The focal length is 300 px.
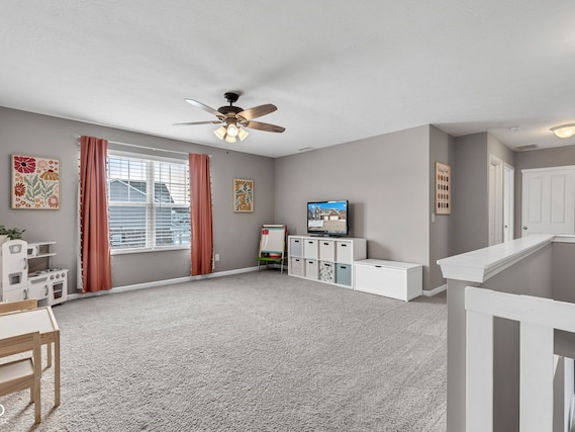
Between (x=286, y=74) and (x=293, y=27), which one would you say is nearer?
(x=293, y=27)

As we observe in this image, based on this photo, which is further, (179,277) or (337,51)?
(179,277)

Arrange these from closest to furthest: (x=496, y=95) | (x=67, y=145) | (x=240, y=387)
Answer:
(x=240, y=387)
(x=496, y=95)
(x=67, y=145)

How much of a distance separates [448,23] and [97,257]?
4.68m

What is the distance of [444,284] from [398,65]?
11.4 ft

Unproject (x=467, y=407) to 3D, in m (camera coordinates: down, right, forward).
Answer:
(0.65, 0.61, 1.03)

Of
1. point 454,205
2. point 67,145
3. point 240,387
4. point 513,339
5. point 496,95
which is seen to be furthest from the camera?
point 454,205

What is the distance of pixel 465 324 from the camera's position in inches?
42.8

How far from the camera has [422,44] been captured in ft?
7.41

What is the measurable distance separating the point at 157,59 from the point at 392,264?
382 centimetres

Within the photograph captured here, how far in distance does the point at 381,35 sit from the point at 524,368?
2139 mm

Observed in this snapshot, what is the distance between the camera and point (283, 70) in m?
2.68

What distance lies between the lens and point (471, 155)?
4793mm

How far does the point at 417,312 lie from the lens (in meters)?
3.60

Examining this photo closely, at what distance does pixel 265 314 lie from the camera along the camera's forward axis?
138 inches

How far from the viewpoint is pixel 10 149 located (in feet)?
12.0

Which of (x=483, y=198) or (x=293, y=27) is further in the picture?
(x=483, y=198)

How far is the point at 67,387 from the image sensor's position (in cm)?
199

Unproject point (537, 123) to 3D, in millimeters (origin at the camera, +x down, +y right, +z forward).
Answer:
(-1270, 3450, 4203)

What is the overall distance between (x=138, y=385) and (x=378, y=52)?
299cm

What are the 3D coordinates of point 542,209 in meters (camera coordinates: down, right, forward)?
(-0.11, 4.81, 5.75)

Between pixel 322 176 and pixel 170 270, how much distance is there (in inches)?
126

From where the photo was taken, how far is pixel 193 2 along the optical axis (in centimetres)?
182
